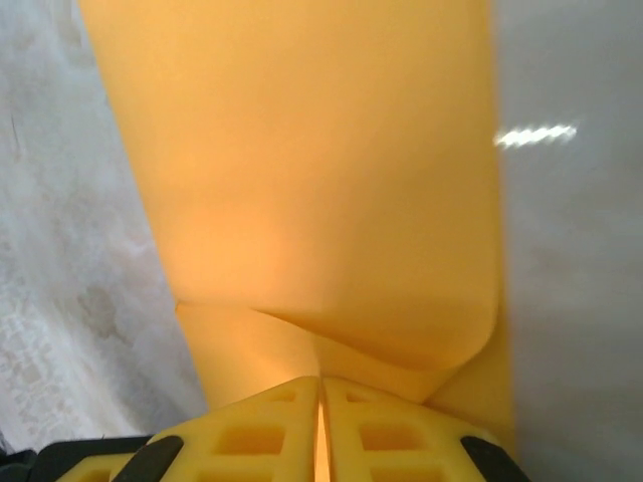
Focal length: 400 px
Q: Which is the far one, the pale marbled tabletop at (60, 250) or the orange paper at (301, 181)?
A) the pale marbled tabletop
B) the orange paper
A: A) the pale marbled tabletop
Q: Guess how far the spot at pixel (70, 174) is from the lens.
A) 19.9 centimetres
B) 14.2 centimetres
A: B) 14.2 centimetres
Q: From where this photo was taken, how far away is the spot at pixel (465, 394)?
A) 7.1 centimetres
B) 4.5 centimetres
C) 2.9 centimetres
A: A) 7.1 centimetres
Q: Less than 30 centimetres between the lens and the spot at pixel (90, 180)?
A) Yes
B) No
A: A) Yes
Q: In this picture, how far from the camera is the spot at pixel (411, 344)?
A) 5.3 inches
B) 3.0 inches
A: B) 3.0 inches
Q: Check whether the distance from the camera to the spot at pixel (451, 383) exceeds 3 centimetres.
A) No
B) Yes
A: B) Yes
